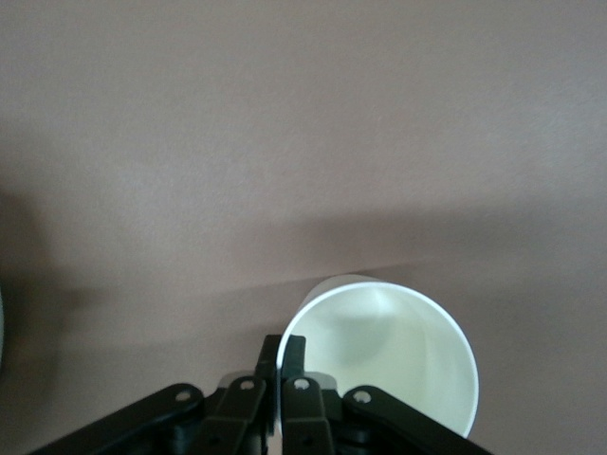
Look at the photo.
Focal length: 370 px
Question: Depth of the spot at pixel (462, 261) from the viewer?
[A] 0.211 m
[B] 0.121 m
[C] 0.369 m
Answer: A

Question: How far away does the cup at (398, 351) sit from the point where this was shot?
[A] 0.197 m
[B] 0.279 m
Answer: A

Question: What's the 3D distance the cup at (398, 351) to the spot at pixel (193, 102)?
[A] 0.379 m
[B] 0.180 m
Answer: B

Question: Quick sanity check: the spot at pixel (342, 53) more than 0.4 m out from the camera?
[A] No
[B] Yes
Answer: A

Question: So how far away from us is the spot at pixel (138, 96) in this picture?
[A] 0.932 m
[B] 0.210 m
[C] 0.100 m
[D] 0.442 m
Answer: B

